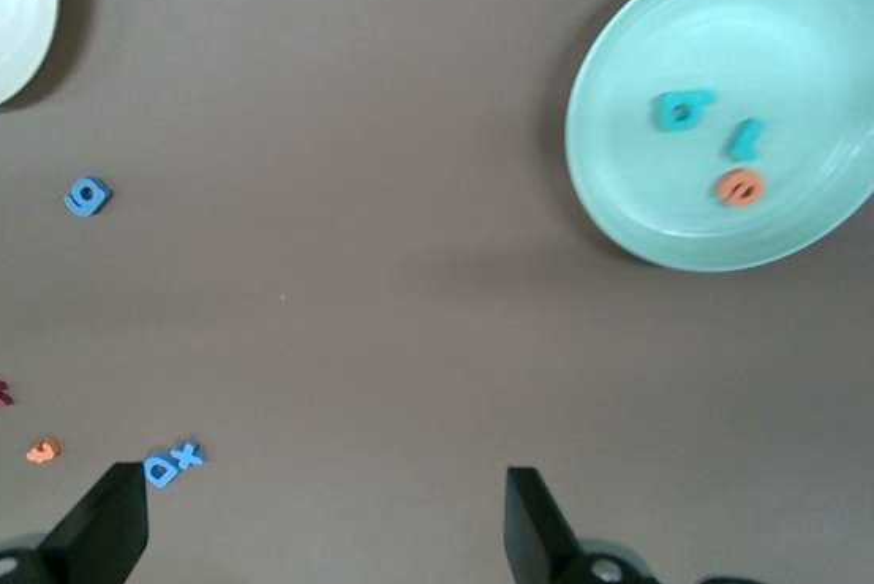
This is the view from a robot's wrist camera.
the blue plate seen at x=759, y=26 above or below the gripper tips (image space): above
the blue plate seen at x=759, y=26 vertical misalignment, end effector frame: 17.6 cm up
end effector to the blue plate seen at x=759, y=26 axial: 22.6 cm
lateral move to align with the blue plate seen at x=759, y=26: 25.0 cm to the right
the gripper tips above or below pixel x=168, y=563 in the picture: above
